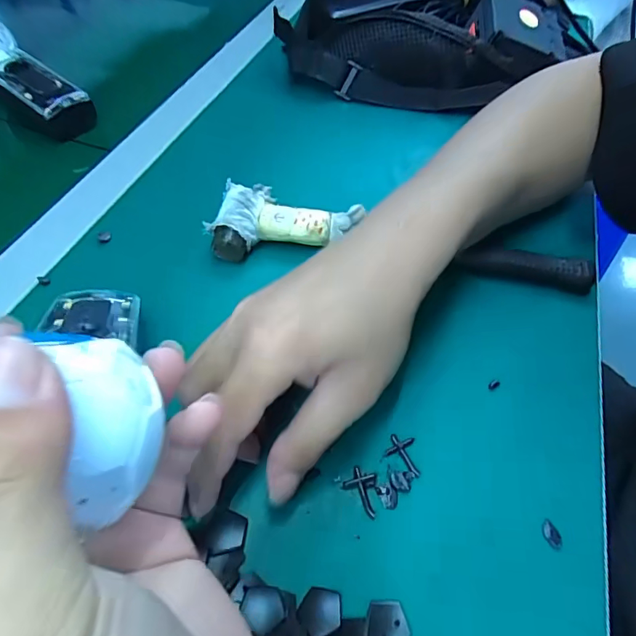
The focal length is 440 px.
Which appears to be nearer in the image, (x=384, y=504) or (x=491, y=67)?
(x=384, y=504)

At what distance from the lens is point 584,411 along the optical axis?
0.817 feet

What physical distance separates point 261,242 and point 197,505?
0.585ft

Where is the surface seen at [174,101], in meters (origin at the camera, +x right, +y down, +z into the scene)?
(-0.137, -0.207, 0.421)

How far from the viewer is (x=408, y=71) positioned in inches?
16.59

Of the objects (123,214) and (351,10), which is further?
(351,10)

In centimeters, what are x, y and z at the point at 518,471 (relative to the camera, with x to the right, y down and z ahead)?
(10.6, 8.1, 23.2)

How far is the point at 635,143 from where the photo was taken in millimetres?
270

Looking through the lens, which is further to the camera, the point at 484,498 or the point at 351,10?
the point at 351,10

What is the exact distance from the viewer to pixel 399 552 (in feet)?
0.67

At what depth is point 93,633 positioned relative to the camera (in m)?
0.09

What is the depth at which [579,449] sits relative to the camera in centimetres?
23.8

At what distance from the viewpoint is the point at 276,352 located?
178mm

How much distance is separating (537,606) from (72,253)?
1.086 ft

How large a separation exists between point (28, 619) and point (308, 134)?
0.46 metres

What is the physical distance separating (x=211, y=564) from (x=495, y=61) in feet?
1.48

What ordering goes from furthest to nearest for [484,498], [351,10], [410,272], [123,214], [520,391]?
[351,10]
[123,214]
[520,391]
[484,498]
[410,272]

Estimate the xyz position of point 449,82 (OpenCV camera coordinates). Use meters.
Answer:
(0.124, -0.223, 0.418)

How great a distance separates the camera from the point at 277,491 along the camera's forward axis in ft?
0.64

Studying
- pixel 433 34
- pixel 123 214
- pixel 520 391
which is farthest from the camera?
pixel 433 34

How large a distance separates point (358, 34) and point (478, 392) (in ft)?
1.15

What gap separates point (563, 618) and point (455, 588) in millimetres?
47

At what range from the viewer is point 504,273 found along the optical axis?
0.30m
